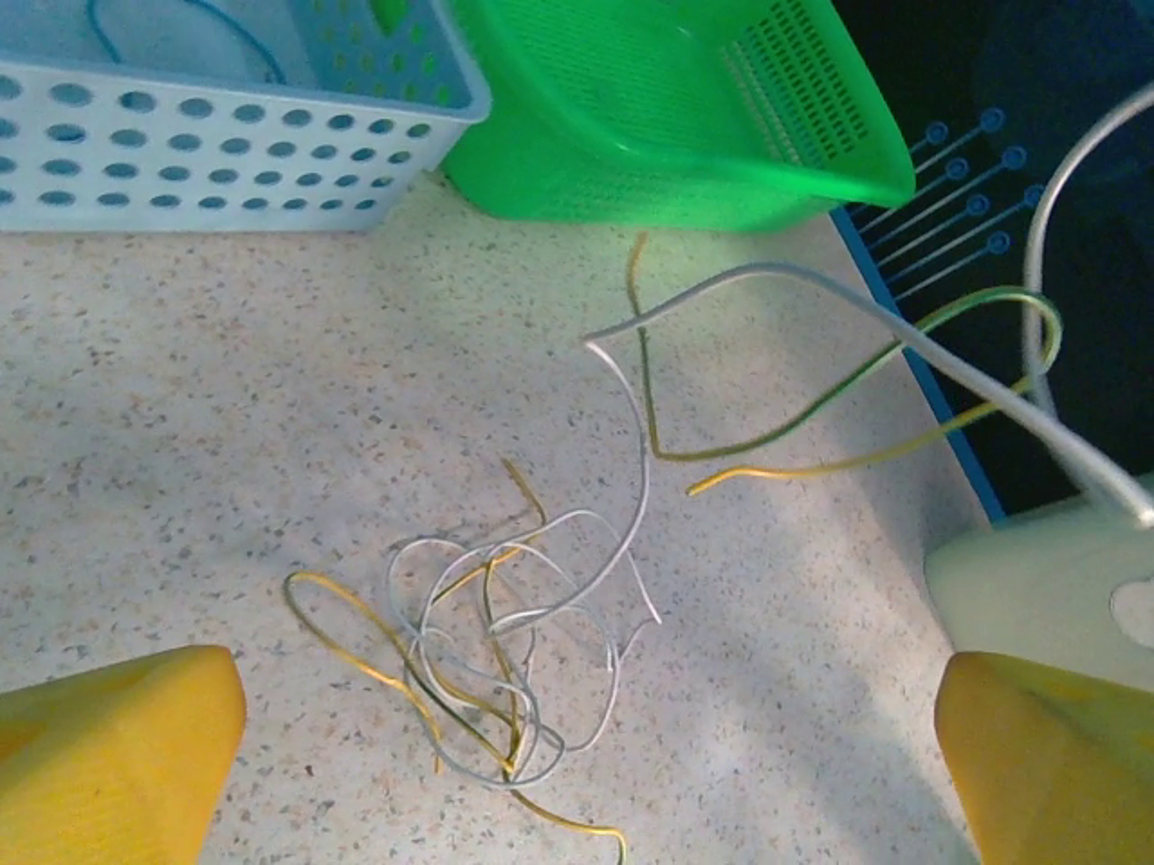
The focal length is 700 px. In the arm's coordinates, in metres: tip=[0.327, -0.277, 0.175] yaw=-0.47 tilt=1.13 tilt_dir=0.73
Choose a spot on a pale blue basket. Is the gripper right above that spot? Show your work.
Pale blue basket: at (181, 145)
Where the gripper would land: (251, 766)
Gap right in the picture: about -0.074 m
Gap up in the picture: about 0.160 m
Picture right, in the arm's axes = (cos(yaw), sin(yaw)) = (cos(-0.47), sin(-0.47)) = (0.892, -0.453)
Picture up, in the arm's axes = (-sin(yaw), cos(yaw)) = (0.453, 0.892)
Move = gap right * picture right + gap up * picture up = -0.074 * (0.892, -0.453) + 0.160 * (0.453, 0.892) = (0.006, 0.176) m
Goal = tip + move = (0.327, -0.277) + (0.006, 0.176) = (0.333, -0.101) m
Length of the move = sqrt(0.006^2 + 0.176^2) = 0.176 m
Lined up (within 0.02 m)? 0.176 >= 0.02, so no
